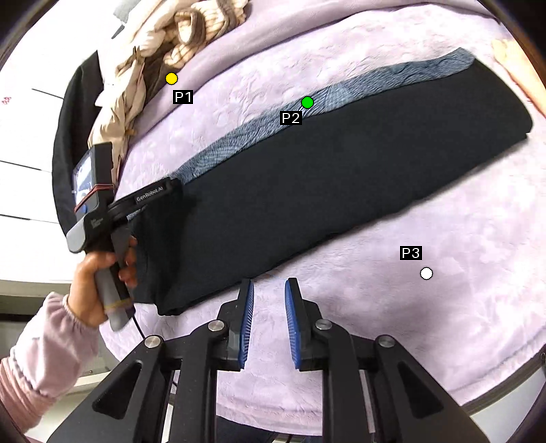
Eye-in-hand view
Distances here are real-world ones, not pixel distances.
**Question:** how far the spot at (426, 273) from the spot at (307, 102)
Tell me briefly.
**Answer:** Roughly 21.4cm.

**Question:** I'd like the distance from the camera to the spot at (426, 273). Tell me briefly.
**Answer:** The spot at (426, 273) sits about 13.6cm away.

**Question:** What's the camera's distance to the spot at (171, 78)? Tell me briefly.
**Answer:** It's 34.7cm away.

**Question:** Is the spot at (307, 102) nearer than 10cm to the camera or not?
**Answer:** nope

